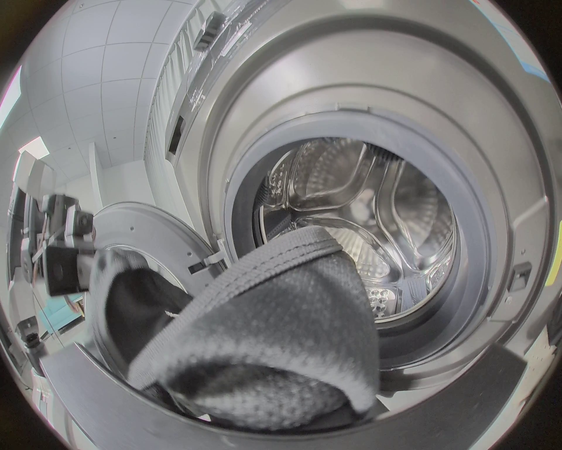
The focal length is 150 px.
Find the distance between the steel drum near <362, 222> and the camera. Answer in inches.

14.9 in.

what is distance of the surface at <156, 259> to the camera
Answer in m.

0.236 m.

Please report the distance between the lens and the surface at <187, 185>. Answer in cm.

28.1 cm.

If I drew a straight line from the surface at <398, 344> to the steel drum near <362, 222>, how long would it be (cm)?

29.9 cm.

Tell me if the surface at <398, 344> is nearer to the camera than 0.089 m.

No.

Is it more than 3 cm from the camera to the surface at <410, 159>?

Yes.

